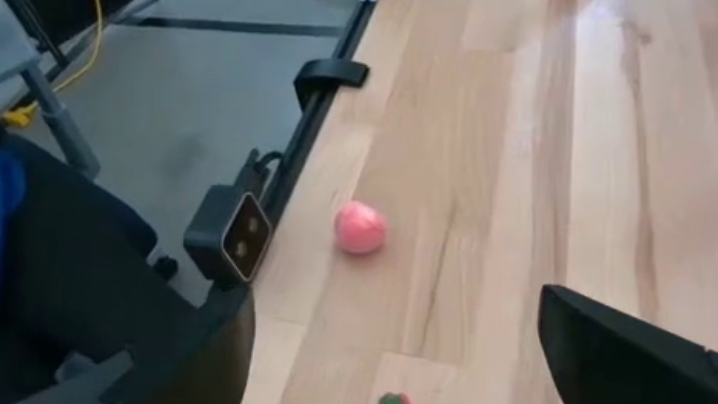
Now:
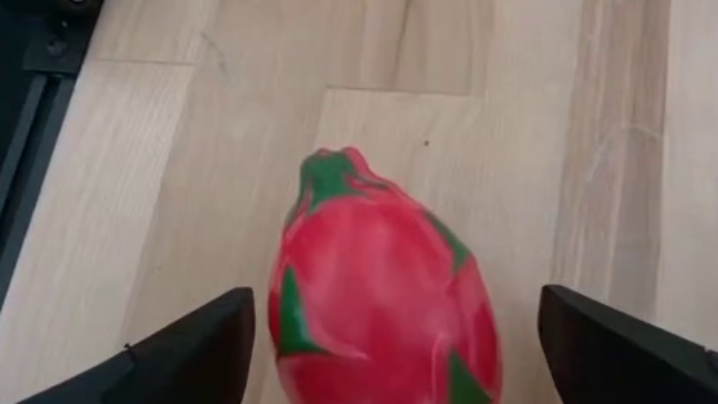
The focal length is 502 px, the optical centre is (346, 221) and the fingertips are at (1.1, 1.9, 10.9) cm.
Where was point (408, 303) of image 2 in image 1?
out of view
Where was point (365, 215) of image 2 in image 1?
out of view
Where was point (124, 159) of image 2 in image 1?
[261, 376]
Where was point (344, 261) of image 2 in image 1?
out of view
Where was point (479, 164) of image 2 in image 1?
out of view
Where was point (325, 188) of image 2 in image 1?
out of view
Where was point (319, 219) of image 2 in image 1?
out of view
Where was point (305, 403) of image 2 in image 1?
out of view
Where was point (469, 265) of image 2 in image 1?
out of view
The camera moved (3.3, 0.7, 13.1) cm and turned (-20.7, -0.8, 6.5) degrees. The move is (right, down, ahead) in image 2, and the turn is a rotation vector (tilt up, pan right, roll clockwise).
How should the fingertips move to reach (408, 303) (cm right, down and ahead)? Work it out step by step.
Same point in image 1: out of view, so can't triangulate
Depth by eye ≈ 8.6 cm
Right of the camera = (x - centre x) × depth / focal length = (408 - 346) × 8.6 / 502 = 1.1 cm
Down from the camera = (y - centre y) × depth / focal length = (303 - 221) × 8.6 / 502 = 1.4 cm
Offset = (right, down, depth) - fingertips = (1.1, 1.4, 8.6) - (1.1, 1.9, 10.9) = (0.0, -0.5, -2.3) cm
Is that point where the fingertips would close? maybe
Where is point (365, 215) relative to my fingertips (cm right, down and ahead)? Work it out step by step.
Same point in image 1: out of view, so can't triangulate
Depth by eye ≈ 9.3 cm
Right of the camera = (x - centre x) × depth / focal length = (365 - 346) × 9.3 / 502 = 0.4 cm
Down from the camera = (y - centre y) × depth / focal length = (215 - 221) × 9.3 / 502 = -0.1 cm
Offset = (right, down, depth) - fingertips = (0.4, -0.1, 9.3) - (1.1, 1.9, 10.9) = (-0.7, -2.0, -1.6) cm
Is that point where the fingertips would close? no
